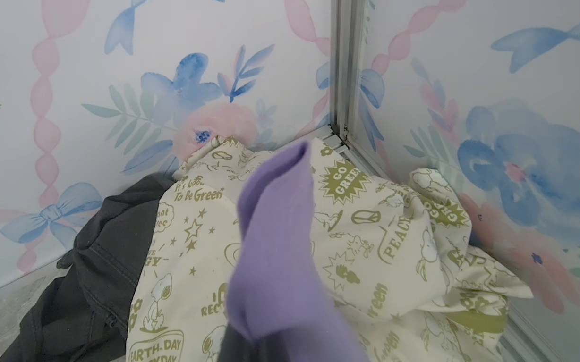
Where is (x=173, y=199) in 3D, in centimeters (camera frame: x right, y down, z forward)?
(-15.1, 2.1, 39.5)

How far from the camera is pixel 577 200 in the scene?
325 millimetres

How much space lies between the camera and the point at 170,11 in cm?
34.9

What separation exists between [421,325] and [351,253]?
5.13 inches

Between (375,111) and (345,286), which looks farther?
(375,111)

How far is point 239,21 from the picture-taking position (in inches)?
15.76

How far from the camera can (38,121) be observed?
1.162 feet

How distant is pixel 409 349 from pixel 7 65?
0.52m

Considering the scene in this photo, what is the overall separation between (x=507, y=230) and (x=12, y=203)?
64.3cm

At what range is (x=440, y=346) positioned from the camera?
0.38 metres

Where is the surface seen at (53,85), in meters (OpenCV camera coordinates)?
(-0.281, -0.106, 0.336)

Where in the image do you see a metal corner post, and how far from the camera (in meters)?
[343, 10], 0.445 meters

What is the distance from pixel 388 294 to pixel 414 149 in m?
0.24

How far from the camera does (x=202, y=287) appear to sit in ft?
1.10

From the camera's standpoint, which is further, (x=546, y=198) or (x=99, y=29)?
(x=546, y=198)

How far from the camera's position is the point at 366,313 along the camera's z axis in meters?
0.33

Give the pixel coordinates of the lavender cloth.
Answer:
(279, 256)

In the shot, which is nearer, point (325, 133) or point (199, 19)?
point (199, 19)

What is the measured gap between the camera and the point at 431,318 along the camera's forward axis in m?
0.40
